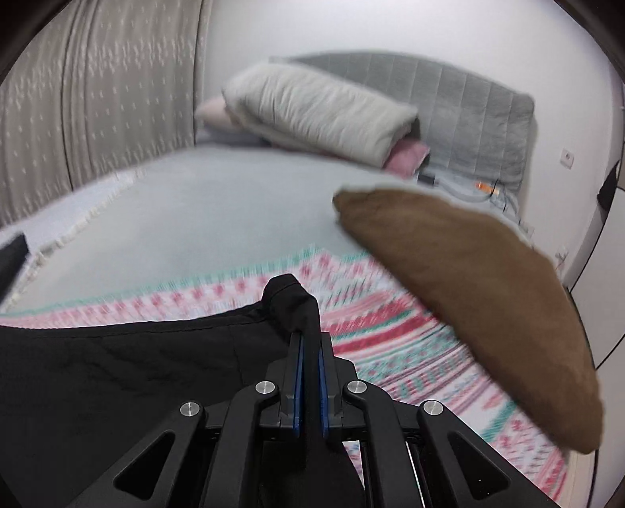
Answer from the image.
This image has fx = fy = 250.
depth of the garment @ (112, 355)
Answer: Approx. 16.4 centimetres
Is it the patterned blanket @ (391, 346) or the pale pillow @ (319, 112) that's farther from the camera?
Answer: The pale pillow
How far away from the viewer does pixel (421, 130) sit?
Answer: Approx. 107.5 centimetres
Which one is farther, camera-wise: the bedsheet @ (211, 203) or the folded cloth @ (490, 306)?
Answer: The bedsheet
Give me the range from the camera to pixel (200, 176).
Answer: Approx. 71.1 centimetres
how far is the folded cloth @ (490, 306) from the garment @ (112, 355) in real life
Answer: Approx. 43.7 centimetres
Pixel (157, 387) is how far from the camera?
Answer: Approx. 15.7 centimetres
